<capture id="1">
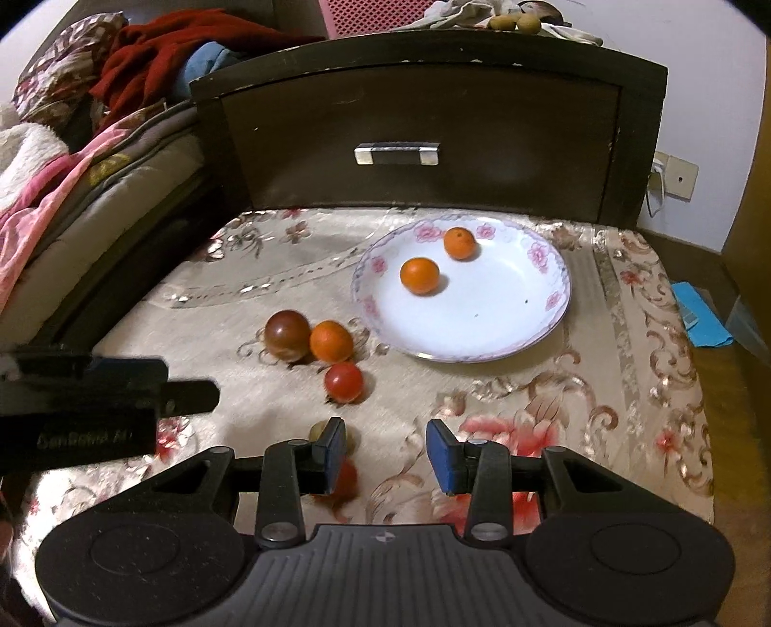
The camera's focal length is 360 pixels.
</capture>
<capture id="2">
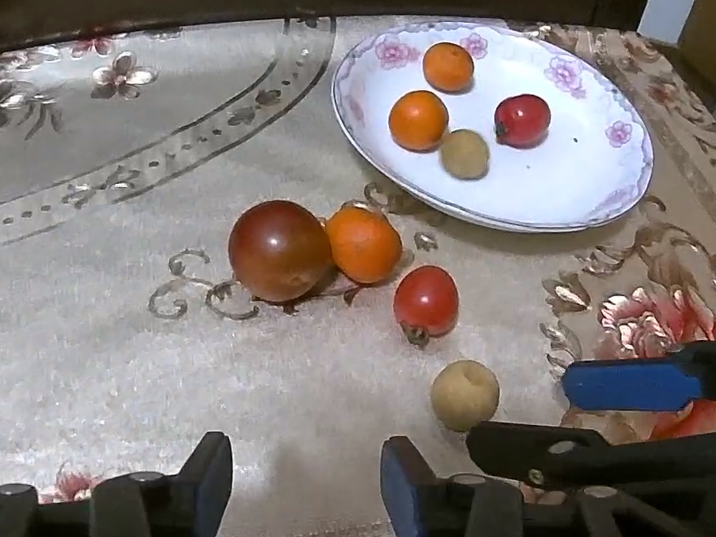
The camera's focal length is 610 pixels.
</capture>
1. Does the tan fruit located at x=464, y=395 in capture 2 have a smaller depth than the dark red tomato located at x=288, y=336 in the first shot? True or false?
True.
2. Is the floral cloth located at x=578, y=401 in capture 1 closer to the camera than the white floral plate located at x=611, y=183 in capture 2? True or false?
True.
